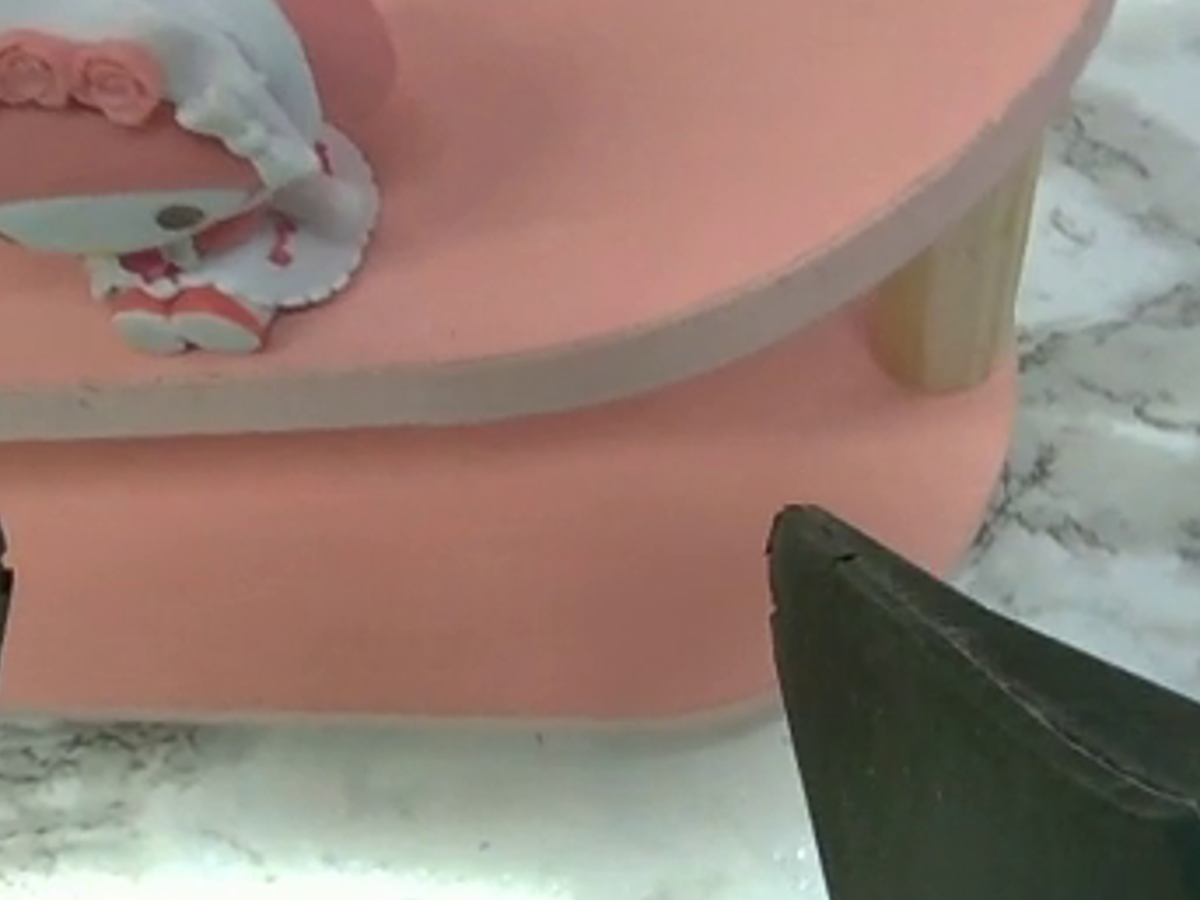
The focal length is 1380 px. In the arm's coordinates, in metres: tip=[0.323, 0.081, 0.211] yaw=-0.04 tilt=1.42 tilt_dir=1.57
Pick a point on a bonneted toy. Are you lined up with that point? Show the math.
Bonneted toy: at (96, 113)
Spot straight below the gripper: (636, 882)
Gap right in the image: about -0.012 m
Gap up in the image: about 0.024 m
Image right, in the arm's axes = (cos(yaw), sin(yaw)) = (cos(-0.04), sin(-0.04)) = (0.999, -0.040)
Image up, in the arm's axes = (-sin(yaw), cos(yaw)) = (0.040, 0.999)
Move = gap right * image right + gap up * image up = -0.012 * (0.999, -0.040) + 0.024 * (0.040, 0.999) = (-0.011, 0.024) m
Target = tip + move = (0.323, 0.081) + (-0.011, 0.024) = (0.312, 0.105) m
Length of the move = sqrt((-0.011)^2 + 0.024^2) = 0.026 m
Lined up (within 0.02 m)? 0.026 >= 0.02, so no
